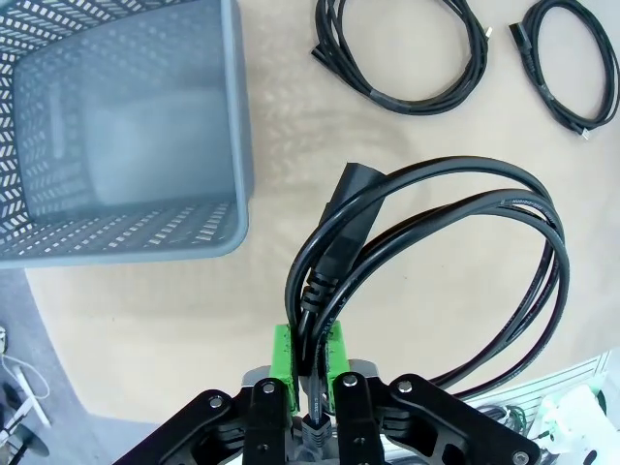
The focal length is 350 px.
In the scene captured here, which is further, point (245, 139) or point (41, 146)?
point (41, 146)

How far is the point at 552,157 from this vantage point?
32.7 cm

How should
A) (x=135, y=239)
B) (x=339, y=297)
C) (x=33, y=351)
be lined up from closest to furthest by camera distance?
(x=339, y=297)
(x=135, y=239)
(x=33, y=351)

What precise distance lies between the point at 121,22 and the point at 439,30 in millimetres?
316

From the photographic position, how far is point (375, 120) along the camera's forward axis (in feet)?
1.030

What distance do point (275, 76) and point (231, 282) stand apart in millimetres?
211

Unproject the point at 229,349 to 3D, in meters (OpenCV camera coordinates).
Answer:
(-0.092, 0.130, 0.384)

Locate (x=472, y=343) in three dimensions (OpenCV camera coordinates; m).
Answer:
(0.207, 0.135, 0.397)

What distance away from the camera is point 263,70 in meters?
0.296

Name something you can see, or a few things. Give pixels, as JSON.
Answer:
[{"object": "cable coil", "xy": [455, 243]}]

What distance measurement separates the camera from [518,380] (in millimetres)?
425

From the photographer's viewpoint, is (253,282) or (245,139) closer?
(245,139)

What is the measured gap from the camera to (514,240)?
356mm

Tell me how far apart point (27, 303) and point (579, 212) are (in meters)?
2.087

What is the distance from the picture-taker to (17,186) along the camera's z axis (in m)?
0.300

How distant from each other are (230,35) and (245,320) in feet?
0.942

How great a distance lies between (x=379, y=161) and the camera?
326mm

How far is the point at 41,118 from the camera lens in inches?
11.38
